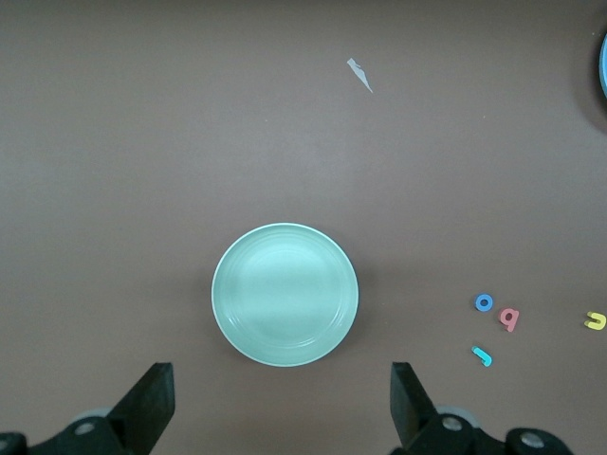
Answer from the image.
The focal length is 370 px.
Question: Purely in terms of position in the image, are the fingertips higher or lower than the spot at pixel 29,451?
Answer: Higher

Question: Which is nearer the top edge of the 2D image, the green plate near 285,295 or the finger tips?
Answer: The green plate near 285,295

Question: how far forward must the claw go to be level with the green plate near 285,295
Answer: 34.8 centimeters

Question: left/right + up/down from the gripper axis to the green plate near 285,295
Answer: 2.0 centimeters to the left, then 5.8 centimeters down

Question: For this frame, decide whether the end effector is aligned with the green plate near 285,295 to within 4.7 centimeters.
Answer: No

